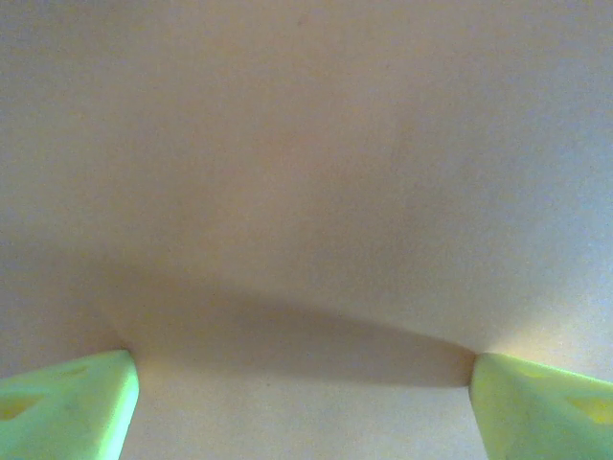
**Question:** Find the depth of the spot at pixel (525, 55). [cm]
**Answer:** 6.3 centimetres

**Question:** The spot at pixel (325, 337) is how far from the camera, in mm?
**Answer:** 87 millimetres

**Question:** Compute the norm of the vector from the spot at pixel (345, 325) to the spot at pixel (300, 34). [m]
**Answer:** 0.060 metres

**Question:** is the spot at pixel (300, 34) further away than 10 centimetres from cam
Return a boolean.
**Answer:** false

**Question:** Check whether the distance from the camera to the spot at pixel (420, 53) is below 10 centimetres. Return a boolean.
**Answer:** true

